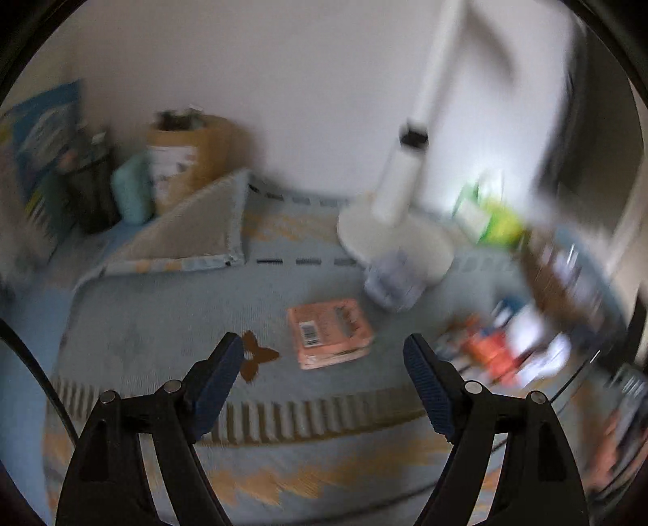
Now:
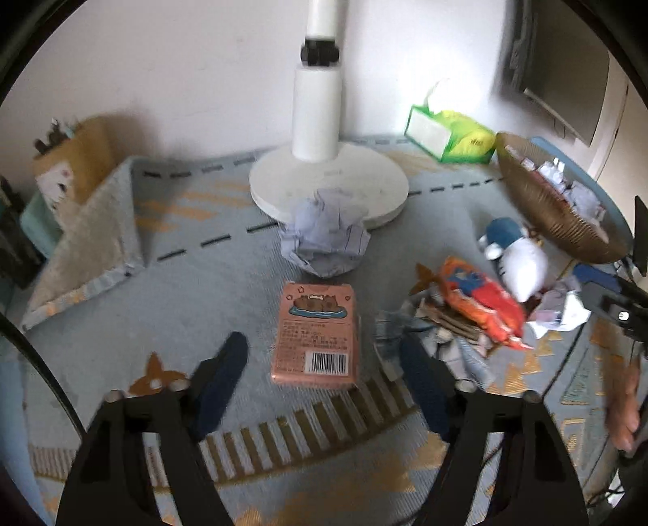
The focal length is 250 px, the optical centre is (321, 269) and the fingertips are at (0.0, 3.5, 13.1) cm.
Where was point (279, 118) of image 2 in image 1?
[363, 176]
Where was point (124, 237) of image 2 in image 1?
[231, 233]
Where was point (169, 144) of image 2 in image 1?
[271, 166]
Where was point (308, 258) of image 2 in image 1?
[382, 294]
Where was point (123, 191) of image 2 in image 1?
[239, 195]
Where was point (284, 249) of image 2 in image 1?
[365, 282]
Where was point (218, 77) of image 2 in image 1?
[328, 127]
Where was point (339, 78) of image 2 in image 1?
[422, 161]
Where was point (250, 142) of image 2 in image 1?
[336, 188]
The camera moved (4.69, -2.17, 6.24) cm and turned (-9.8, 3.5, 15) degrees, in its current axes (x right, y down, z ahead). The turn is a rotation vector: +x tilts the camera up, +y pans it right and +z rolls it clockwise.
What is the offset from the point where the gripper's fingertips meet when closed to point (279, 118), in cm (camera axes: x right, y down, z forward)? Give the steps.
Match in image 1: (363, 176)
Lens distortion: too large to triangulate
Depth by eye ≈ 25.9 cm
Right of the camera ≈ -5.0 cm
Down from the camera ≈ -18.3 cm
Offset = (right, down, depth) − fingertips = (-5.0, -18.3, 25.9) − (0.0, 3.5, 13.1) = (-5.0, -21.8, 12.8) cm
Between the fingers? no
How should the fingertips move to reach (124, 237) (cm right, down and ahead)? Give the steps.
Match in image 1: (231, 233)
Lens distortion: too large to triangulate
Depth by eye ≈ 15.8 cm
Right of the camera ≈ -16.3 cm
Down from the camera ≈ -2.7 cm
Offset = (right, down, depth) − fingertips = (-16.3, -2.7, 15.8) − (0.0, 3.5, 13.1) = (-16.3, -6.2, 2.7) cm
Between the fingers? no
